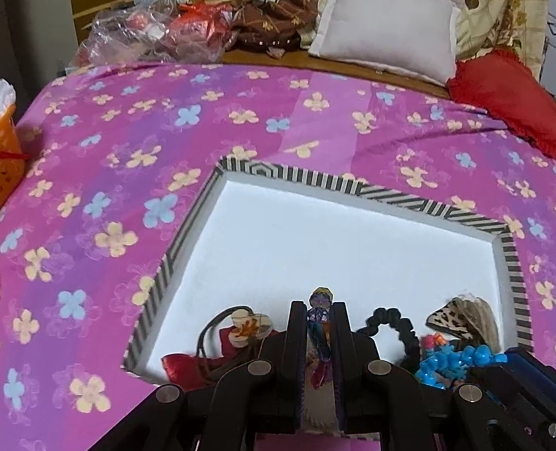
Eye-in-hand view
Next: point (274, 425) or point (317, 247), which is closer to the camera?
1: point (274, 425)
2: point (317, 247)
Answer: 1
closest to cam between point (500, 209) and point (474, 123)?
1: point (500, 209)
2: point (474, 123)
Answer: 1
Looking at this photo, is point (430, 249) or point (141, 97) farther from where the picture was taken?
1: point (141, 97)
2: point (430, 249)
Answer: 1
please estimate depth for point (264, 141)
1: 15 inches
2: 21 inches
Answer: 1
